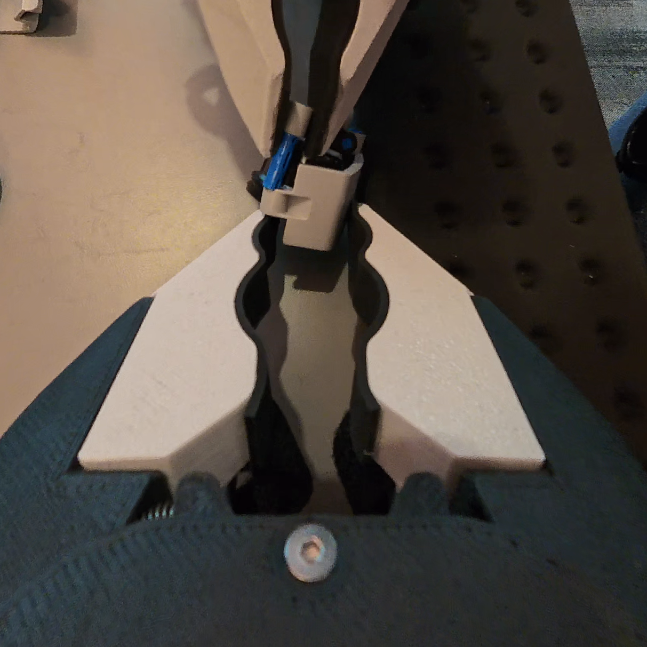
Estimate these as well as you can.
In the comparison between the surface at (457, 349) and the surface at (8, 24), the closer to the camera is the surface at (457, 349).
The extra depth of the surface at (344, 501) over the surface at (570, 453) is 3.1 inches.
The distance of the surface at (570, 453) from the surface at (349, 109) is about 3.5 inches.
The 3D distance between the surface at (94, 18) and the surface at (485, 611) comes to 8.2 inches.
